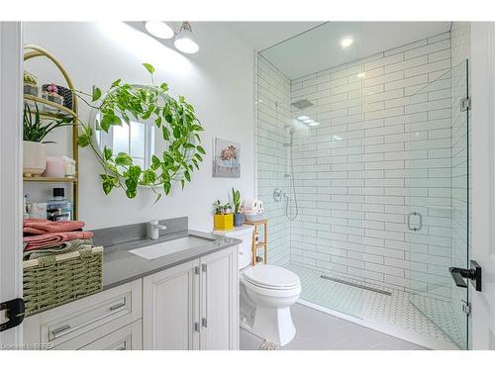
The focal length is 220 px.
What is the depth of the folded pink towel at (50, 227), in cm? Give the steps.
Opposite edges: (23, 226), (82, 228)
True span ~ 21.3 cm
Span in pixels = sqrt((82 - 23)**2 + (228 - 226)**2) = 59 px
Depth = focal length * true span / span in pixels = 220 * 21.3 / 59 = 79.4 cm
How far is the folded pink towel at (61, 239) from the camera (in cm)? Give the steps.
Opposite edges: (23, 244), (93, 234)
True span ~ 23.9 cm
Span in pixels = sqrt((93 - 23)**2 + (244 - 234)**2) = 71 px
Depth = focal length * true span / span in pixels = 220 * 23.9 / 71 = 74.1 cm
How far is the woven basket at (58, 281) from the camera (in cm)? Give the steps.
Opposite edges: (22, 289), (102, 272)
True span ~ 27.5 cm
Span in pixels = sqrt((102 - 22)**2 + (289 - 272)**2) = 82 px
Depth = focal length * true span / span in pixels = 220 * 27.5 / 82 = 73.8 cm
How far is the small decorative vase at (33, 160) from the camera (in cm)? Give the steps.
Opposite edges: (34, 142), (34, 176)
True span ~ 14.4 cm
Span in pixels = 176 - 142 = 34 px
Depth = focal length * true span / span in pixels = 220 * 14.4 / 34 = 93.2 cm
